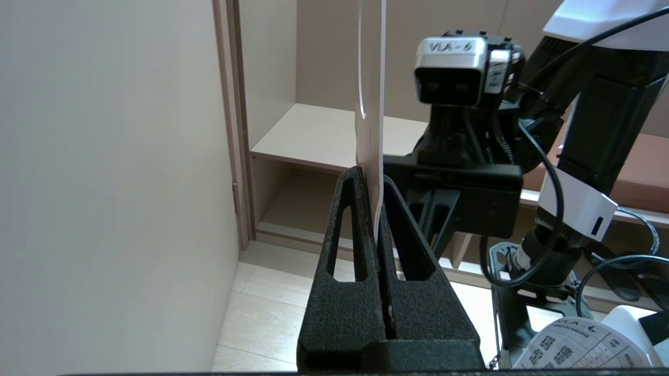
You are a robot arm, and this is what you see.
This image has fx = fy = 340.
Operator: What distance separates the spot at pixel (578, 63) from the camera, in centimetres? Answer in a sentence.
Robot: The spot at pixel (578, 63) sits 34.8 centimetres from the camera.
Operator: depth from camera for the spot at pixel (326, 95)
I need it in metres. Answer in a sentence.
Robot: From the viewpoint of this photo, the spot at pixel (326, 95) is 1.490 metres away.
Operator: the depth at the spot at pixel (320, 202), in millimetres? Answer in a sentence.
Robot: Along the camera's viewing axis, the spot at pixel (320, 202) is 1507 millimetres out.
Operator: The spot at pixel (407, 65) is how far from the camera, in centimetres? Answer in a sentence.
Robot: The estimated depth of the spot at pixel (407, 65) from the camera is 135.7 centimetres.
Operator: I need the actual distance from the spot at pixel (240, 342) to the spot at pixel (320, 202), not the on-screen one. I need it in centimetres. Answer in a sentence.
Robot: The distance from the spot at pixel (240, 342) to the spot at pixel (320, 202) is 66.1 centimetres.
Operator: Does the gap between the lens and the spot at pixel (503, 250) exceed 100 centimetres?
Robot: No.
